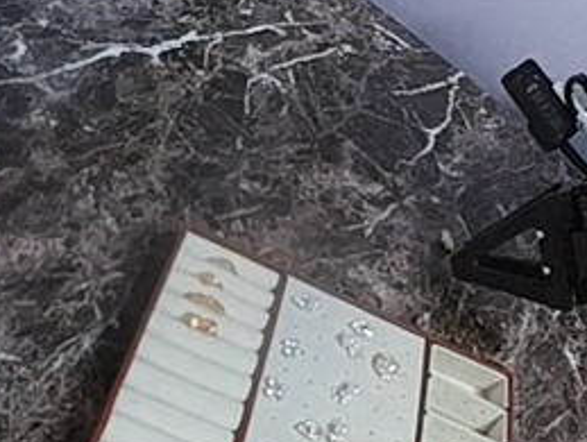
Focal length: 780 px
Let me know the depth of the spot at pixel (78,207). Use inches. 16.4 in
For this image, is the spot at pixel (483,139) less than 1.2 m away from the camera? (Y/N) Y
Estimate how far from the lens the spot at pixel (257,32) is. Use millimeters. 610 mm
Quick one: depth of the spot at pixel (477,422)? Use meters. 0.414 m
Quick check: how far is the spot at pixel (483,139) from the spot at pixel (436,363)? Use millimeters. 281 mm
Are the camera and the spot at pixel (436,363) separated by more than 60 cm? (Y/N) N
